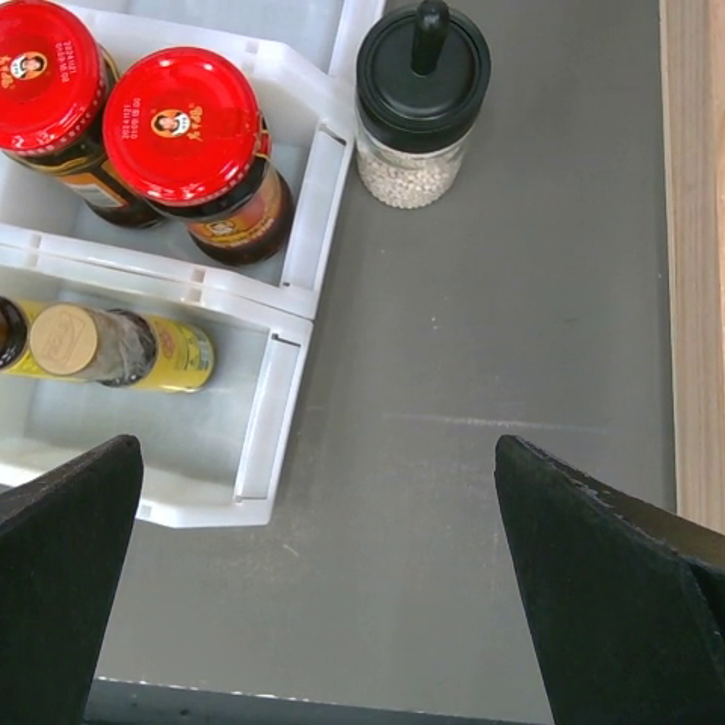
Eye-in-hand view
Relative to the jaws, the side-to-side position of the red-lidded jar located at 186,135 is 2 in to the left.
Aligning the TCP with the black cap located at 425,56 requires a shift to the right.
Along the gripper's pointing direction, the black cap located at 425,56 lies ahead of the fingertips by 7 in.
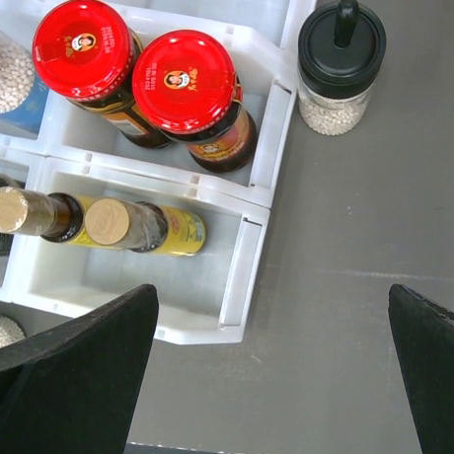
Relative to the jaws, the side-to-side position of the red-lidded jar located at 86,49 is 5 in to the left.
Aligning the TCP with the black cap located at 342,35 requires a shift to the right.
Along the gripper's pointing direction, the red-lidded jar located at 86,49 lies ahead of the fingertips by 7 in.
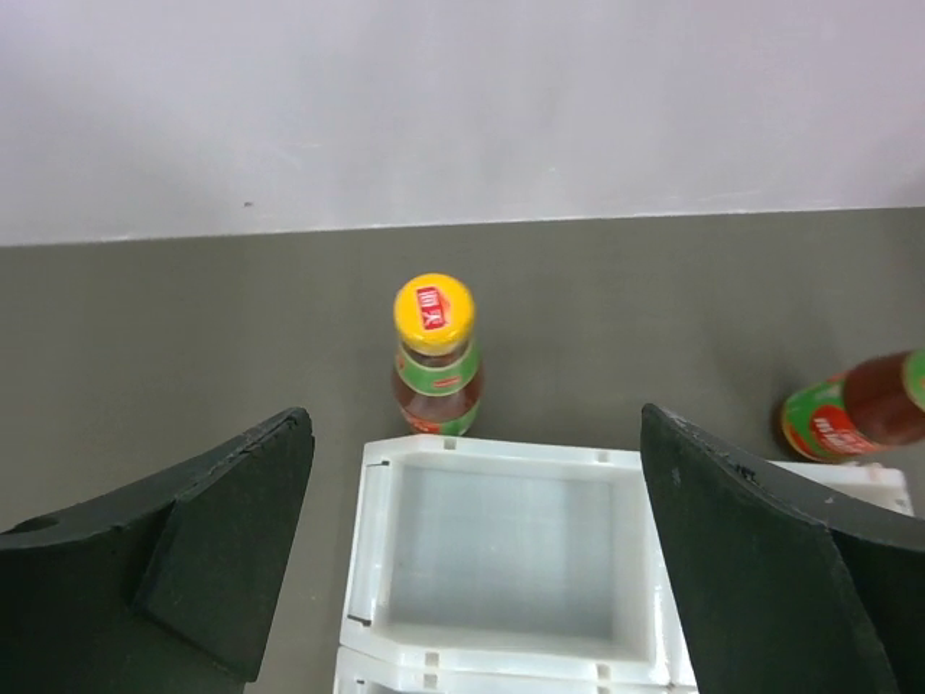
Relative to the jaws, the side-to-side position of the white tray located at 506,557 is 1 in to the right.
Aligning the TCP with the yellow-capped bottle requires a shift to the left.
Along the gripper's pointing direction, the white tray located at 506,557 lies ahead of the fingertips by 2 in.
